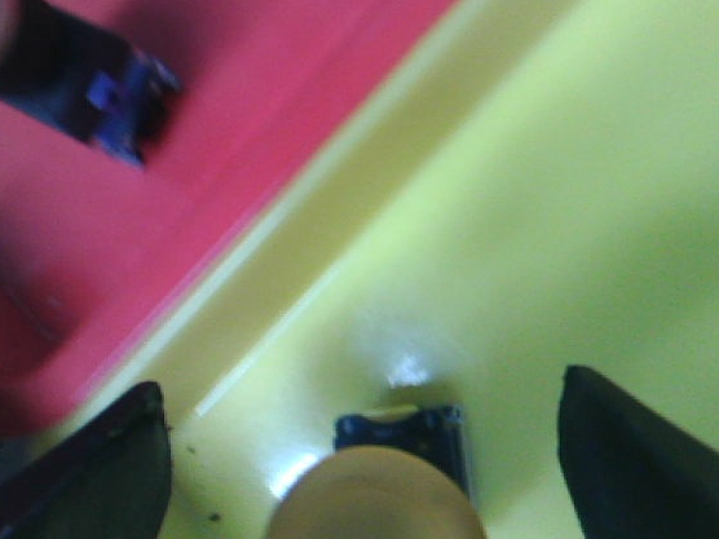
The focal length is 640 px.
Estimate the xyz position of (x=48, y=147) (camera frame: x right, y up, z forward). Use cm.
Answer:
(-10.2, 4.0, 20.8)

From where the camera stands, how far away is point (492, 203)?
0.179 m

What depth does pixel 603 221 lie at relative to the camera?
0.173 metres

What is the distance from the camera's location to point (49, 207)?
206 millimetres

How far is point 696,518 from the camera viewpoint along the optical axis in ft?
0.242

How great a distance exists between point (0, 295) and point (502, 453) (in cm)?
15.7

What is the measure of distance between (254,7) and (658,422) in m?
0.165

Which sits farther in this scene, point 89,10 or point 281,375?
point 89,10

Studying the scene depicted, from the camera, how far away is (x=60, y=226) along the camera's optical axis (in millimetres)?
205

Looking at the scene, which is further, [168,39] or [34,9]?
[168,39]

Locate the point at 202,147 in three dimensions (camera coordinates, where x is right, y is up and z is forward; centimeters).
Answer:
(-4.9, 3.8, 19.7)

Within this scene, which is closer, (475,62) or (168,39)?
(475,62)

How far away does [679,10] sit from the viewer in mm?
173

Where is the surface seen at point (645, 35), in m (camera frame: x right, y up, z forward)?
(0.079, 0.064, 0.175)

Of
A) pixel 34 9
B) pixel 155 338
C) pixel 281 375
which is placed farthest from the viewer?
pixel 281 375

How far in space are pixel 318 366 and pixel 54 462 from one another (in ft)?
0.339

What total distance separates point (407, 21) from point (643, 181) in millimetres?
76

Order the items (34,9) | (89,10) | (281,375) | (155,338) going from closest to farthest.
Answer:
(34,9)
(155,338)
(281,375)
(89,10)

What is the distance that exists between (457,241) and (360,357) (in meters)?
0.043

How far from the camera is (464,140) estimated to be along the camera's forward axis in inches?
7.12

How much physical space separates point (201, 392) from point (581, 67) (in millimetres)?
143

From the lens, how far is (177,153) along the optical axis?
0.198 metres

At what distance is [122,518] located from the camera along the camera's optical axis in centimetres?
9.4
